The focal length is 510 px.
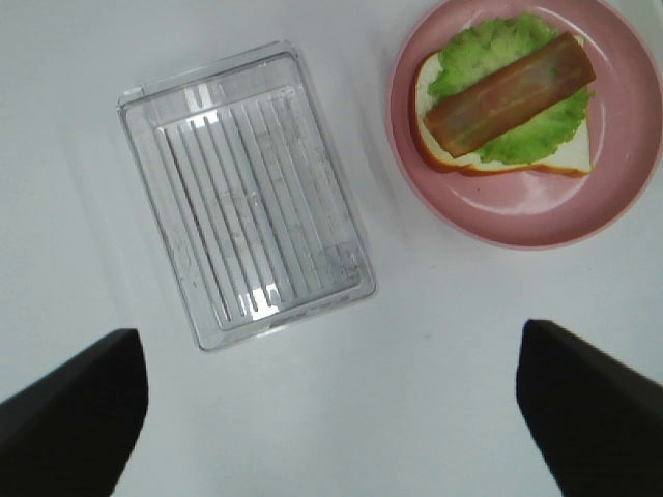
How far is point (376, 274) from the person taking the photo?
1.329ft

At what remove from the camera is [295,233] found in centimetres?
40.5

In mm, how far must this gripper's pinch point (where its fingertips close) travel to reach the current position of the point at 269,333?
288

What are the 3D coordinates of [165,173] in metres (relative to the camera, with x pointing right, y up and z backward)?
(-0.131, 0.042, -0.407)

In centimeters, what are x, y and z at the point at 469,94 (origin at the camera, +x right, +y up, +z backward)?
(10.4, 9.7, -38.0)

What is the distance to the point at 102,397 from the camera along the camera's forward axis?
9.9 cm

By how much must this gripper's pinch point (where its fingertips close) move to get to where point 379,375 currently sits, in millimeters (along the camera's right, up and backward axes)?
(39, -85, -278)

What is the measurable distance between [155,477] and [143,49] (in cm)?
33.4

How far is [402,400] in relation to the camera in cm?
39.8

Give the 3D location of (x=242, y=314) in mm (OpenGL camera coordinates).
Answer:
(-68, -69, -400)

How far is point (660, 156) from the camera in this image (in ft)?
1.252

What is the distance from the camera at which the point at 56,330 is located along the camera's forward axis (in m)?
0.397

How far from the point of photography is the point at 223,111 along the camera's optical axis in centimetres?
41.1

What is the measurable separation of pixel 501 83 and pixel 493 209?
0.096 metres

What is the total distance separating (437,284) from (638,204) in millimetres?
173

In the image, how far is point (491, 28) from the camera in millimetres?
391

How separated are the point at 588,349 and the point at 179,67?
387 millimetres

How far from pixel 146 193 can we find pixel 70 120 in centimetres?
8.3

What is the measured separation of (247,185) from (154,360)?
6.02 inches

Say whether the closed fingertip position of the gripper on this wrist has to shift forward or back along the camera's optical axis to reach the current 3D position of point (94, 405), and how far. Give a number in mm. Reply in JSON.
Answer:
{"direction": "back", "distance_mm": 25}

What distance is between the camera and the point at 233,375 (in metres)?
0.397

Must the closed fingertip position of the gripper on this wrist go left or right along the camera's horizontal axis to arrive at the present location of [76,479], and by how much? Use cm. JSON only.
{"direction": "left", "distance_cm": 4.4}
